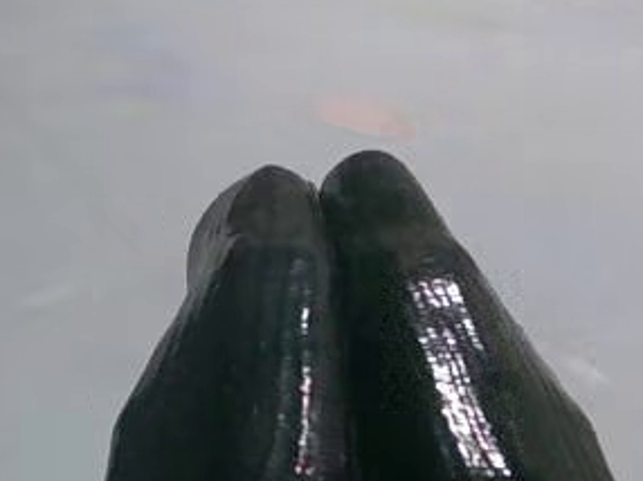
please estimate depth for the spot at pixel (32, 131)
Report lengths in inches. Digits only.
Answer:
14.9
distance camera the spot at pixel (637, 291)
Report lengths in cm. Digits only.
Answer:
35.2
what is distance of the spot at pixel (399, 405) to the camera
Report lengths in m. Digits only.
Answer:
0.067
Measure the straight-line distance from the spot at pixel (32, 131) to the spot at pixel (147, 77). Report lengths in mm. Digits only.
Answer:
85
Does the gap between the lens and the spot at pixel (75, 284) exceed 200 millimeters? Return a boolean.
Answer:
True
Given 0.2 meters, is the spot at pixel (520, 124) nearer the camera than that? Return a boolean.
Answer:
False
